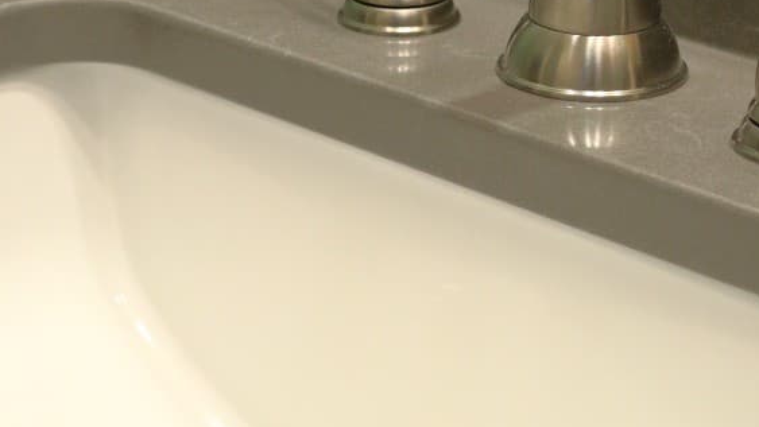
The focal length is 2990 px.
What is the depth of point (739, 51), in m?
1.057
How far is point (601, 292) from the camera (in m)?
0.979
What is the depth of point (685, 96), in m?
1.023
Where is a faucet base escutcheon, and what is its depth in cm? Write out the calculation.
Position in the image: (592, 63)
Edge pixels: (498, 59), (686, 66)
Size in the image = √((686 − 498)² + (66 − 59)²) = 188 px
Physical size ≈ 6.4 cm
Depth = focal length × physical size ÷ size in the image = 2990 × 6.4 ÷ 188 = 101.8 cm
